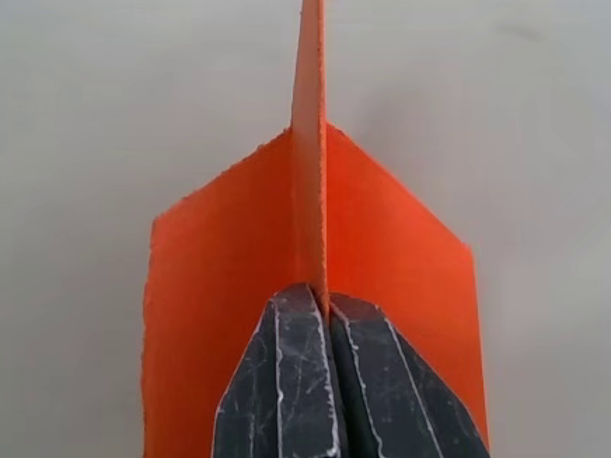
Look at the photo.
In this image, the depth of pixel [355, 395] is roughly 6.6 cm.
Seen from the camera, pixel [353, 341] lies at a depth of 7.3 cm.
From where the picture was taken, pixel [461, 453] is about 6.1 cm away.
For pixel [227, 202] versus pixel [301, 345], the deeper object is pixel [227, 202].
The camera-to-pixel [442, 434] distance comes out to 6.3 cm.
